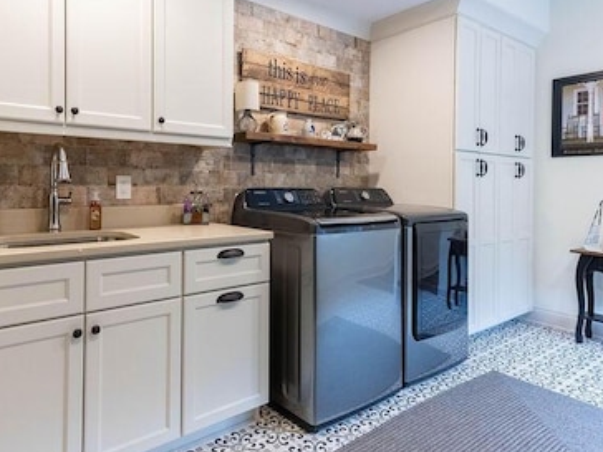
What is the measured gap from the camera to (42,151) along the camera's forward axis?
1.81m

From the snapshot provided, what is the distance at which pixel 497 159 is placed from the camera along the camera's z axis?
11.6 feet

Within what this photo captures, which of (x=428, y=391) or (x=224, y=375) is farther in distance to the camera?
(x=428, y=391)

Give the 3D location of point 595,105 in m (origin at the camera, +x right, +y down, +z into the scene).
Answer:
(2.20, -0.96, 3.60)

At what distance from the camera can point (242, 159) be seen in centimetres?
272

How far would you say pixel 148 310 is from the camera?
65.5 inches

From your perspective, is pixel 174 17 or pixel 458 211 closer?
pixel 174 17

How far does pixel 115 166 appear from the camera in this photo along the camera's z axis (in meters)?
2.09

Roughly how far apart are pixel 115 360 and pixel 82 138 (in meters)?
1.07

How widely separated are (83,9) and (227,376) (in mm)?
1719

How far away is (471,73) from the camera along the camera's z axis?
3.19m

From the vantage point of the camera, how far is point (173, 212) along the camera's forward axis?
236cm

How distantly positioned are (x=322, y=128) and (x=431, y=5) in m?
1.13

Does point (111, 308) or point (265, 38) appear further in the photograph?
point (265, 38)

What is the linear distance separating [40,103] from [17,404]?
3.59 feet

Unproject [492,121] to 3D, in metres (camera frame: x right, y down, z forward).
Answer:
(1.40, -0.81, 3.44)

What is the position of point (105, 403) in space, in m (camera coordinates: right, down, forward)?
(-0.74, 0.65, 1.56)

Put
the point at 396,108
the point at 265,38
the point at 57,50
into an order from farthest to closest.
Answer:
the point at 396,108
the point at 265,38
the point at 57,50

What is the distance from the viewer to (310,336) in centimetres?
212

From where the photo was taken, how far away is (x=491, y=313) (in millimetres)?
3592

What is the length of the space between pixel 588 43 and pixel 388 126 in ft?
5.54

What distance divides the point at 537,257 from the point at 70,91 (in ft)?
12.7

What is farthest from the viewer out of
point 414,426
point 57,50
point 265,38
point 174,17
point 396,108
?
point 396,108
